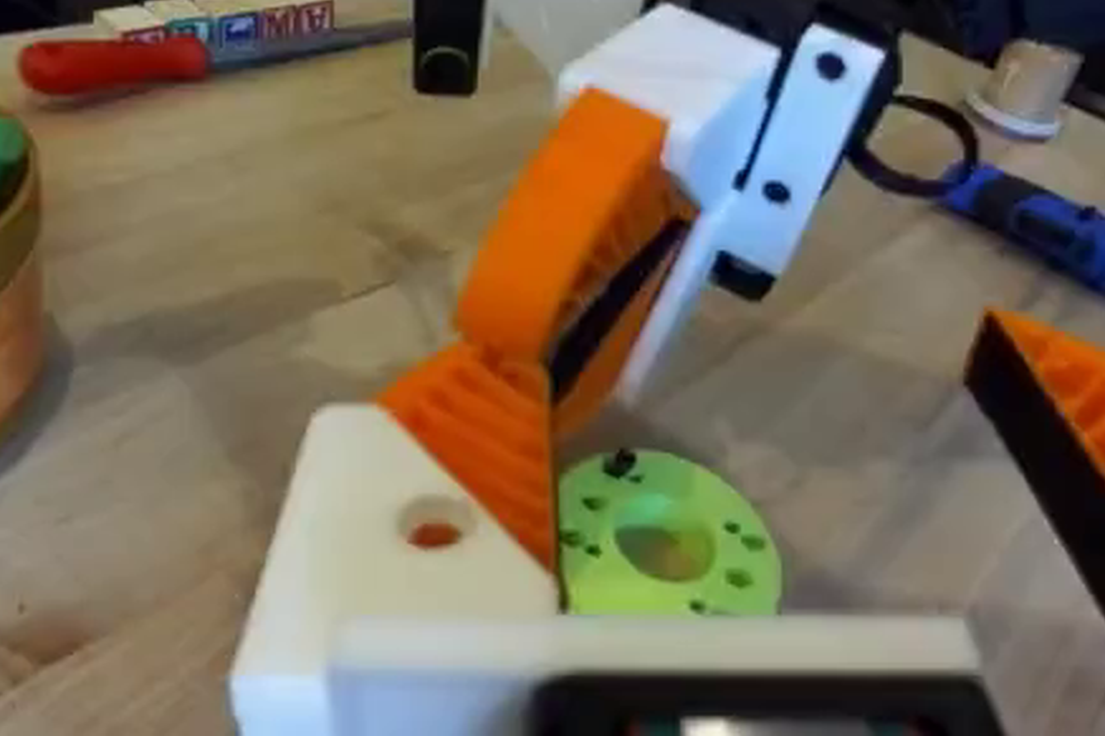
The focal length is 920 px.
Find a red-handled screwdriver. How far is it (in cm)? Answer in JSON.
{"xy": [67, 67], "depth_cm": 50.3}
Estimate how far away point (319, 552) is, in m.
0.10
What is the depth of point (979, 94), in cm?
80.4
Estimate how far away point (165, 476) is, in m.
0.33
